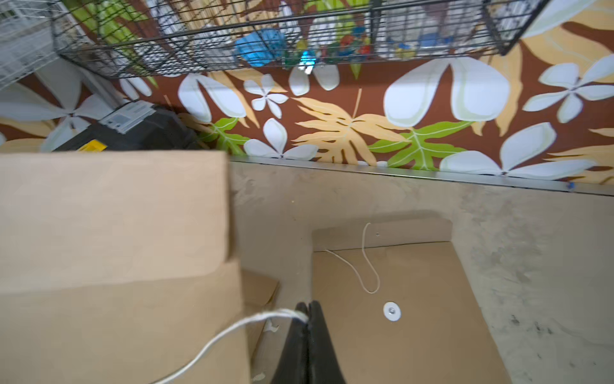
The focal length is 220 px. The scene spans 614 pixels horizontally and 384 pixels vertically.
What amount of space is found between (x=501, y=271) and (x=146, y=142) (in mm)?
676

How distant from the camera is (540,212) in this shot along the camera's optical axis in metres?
0.37

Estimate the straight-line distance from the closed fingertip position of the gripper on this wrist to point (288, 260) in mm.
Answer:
321

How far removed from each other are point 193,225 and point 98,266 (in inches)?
1.39

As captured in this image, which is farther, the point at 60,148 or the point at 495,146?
the point at 60,148

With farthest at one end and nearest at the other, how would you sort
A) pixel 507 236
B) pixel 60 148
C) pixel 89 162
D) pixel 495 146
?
pixel 60 148
pixel 495 146
pixel 507 236
pixel 89 162

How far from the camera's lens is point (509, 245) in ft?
1.14

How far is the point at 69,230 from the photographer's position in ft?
0.25

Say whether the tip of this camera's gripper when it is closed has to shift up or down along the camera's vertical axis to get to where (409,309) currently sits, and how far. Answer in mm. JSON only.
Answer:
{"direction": "down", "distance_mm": 113}

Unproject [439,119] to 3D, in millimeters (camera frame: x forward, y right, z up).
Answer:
(400, 249, 124)

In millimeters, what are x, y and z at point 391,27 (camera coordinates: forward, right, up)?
(187, 75, 133)

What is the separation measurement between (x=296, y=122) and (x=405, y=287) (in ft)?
1.24

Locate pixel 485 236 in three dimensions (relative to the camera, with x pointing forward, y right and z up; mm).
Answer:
(362, 303, -71)

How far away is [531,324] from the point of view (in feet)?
0.94

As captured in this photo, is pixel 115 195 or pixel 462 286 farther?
pixel 462 286

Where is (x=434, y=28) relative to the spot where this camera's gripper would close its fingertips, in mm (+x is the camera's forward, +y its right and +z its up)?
(97, 114, 186)

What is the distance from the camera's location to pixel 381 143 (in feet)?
1.56

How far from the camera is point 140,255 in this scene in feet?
0.26

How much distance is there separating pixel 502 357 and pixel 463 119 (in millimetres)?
338

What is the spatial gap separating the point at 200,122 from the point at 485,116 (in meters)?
0.65

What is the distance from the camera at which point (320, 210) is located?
0.46 metres

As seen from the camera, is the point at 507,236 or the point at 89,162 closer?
the point at 89,162

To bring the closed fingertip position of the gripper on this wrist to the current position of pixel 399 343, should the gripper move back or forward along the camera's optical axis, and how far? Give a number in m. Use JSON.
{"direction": "forward", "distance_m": 0.204}

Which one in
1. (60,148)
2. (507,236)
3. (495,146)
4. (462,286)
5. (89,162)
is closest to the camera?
(89,162)

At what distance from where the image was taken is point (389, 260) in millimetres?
368

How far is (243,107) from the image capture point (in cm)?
51.6

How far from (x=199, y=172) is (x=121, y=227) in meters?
0.03
